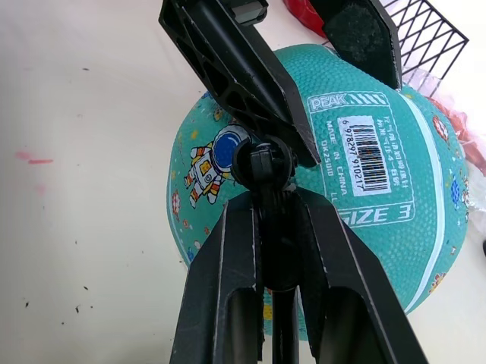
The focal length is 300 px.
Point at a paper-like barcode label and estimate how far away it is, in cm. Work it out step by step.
Position in the image: (368, 171)
Edge pixels: (356, 116), (373, 194)
Apparent size = sqrt((373 - 356)^2 + (194 - 116)^2) = 80 px
Actual size: about 3.0 cm
Depth = focal length * actual size / apparent size = 300 * 3.0 / 80 = 11.2 cm
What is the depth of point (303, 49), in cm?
14.0
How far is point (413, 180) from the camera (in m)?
0.107
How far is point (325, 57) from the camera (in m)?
0.133
